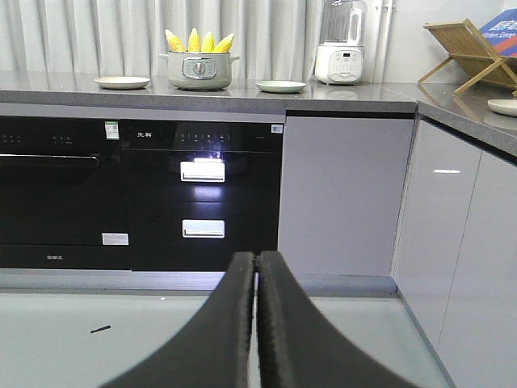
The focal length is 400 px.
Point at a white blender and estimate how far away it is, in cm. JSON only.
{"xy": [341, 44], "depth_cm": 174.8}
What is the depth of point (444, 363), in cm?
117.1
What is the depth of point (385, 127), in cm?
142.3
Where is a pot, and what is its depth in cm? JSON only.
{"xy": [198, 72], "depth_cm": 142.7}
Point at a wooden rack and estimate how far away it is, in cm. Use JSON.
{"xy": [471, 49], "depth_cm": 160.2}
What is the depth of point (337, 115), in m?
1.413
